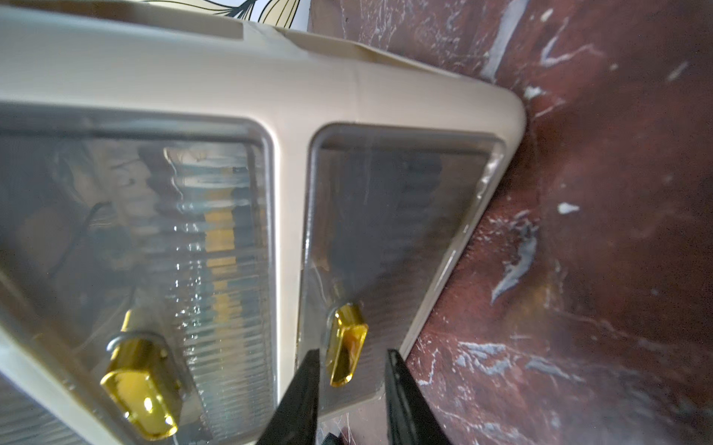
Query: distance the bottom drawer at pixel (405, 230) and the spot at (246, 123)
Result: 6.3 centimetres
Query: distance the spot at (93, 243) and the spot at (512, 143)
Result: 12.7 centimetres
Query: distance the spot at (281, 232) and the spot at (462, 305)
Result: 10.0 centimetres
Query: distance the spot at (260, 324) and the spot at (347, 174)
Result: 6.5 centimetres
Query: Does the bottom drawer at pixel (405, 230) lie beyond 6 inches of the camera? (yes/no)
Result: no
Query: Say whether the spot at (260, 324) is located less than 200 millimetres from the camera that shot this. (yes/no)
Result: yes
